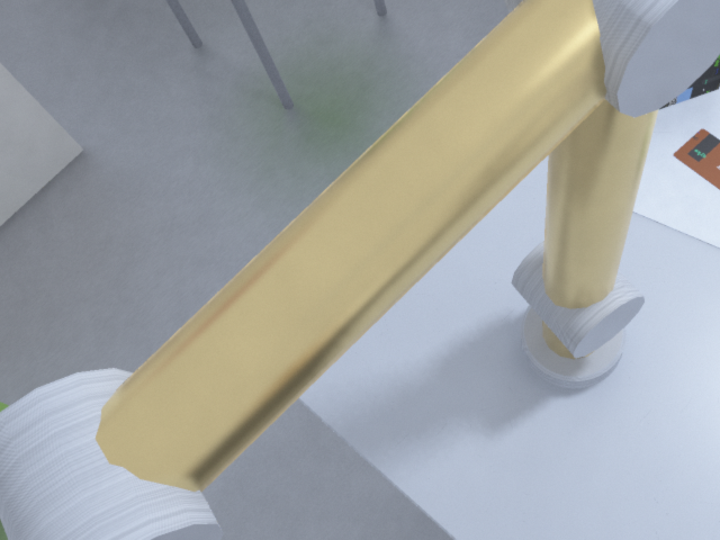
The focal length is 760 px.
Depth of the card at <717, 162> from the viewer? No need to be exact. approximately 88 cm
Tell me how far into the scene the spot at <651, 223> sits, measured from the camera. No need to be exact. approximately 87 cm
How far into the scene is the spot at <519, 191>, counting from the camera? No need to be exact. approximately 93 cm
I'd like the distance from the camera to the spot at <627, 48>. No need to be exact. approximately 34 cm
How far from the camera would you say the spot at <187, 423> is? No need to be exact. approximately 35 cm
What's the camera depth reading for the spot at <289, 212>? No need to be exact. approximately 189 cm
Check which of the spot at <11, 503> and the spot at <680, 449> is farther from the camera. the spot at <680, 449>
